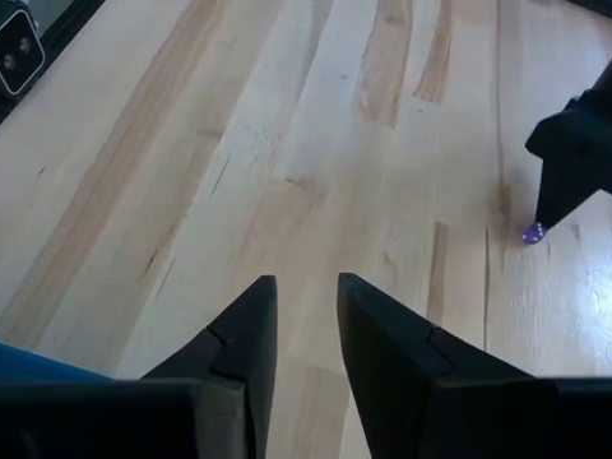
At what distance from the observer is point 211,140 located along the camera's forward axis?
0.31 meters

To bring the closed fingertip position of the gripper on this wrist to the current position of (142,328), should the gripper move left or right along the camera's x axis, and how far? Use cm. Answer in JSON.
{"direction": "left", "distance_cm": 9.8}

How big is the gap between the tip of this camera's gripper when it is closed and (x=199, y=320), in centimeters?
15.5

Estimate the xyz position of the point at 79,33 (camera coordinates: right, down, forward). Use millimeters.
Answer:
(-183, -159, 319)

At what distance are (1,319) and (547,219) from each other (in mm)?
378

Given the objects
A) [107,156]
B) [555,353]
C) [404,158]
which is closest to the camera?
[107,156]

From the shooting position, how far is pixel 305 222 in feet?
0.98

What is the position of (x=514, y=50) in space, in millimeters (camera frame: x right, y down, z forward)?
(230, -199, 473)

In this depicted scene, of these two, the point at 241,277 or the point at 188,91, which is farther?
the point at 188,91

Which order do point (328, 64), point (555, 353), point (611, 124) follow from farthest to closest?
1. point (328, 64)
2. point (555, 353)
3. point (611, 124)

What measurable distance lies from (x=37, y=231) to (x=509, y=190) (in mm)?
364

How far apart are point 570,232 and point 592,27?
341 millimetres

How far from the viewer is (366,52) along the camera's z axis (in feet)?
1.32

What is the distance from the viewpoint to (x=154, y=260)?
25.4 cm

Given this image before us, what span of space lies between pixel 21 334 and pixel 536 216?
0.37 meters

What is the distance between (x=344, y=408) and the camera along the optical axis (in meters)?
0.25

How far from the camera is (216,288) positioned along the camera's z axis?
257 mm

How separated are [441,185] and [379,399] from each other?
0.30 m

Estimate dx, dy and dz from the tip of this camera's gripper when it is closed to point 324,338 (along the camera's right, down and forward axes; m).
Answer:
(0.009, 0.050, 0.153)

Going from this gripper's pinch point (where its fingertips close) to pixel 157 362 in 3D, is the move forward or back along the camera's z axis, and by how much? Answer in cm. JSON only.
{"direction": "forward", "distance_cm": 11.9}

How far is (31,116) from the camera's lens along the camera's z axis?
274 millimetres

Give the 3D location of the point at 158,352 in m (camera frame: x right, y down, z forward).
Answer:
(-0.084, 0.070, 0.231)

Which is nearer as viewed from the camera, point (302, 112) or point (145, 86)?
point (145, 86)

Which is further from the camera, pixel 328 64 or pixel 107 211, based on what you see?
pixel 328 64

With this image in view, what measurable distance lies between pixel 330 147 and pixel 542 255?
0.19 metres

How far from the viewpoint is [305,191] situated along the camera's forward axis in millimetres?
310

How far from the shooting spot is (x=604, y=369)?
0.31m
